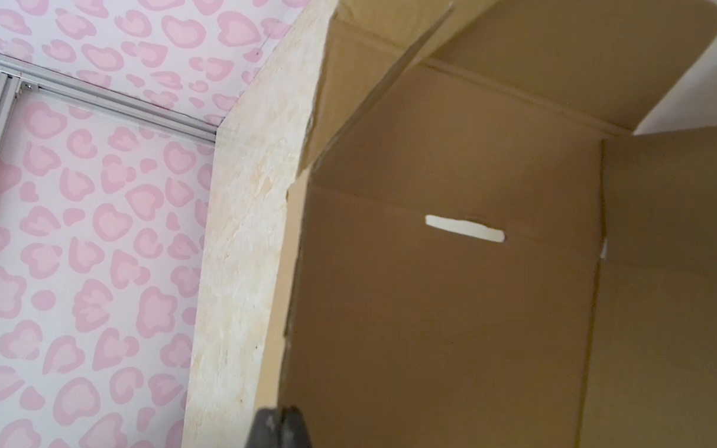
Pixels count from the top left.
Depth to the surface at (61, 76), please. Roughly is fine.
65 cm

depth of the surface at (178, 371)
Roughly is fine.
71 cm

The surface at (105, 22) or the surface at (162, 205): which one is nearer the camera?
the surface at (105, 22)

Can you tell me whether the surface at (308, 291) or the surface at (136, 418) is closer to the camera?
the surface at (308, 291)

